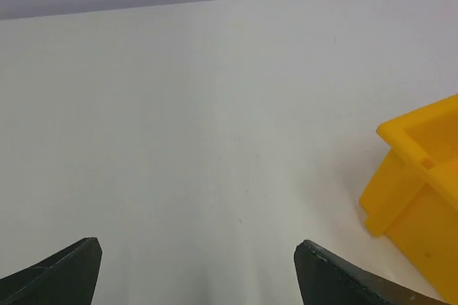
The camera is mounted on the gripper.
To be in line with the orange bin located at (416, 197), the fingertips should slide 0.130 meters right.
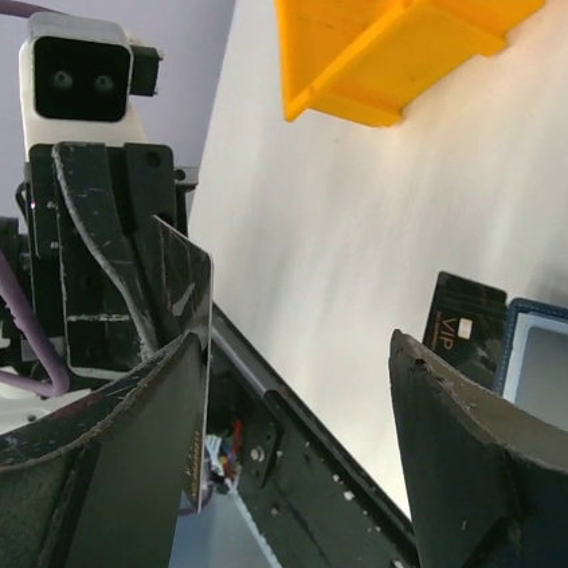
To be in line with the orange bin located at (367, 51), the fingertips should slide 0.038 meters right.
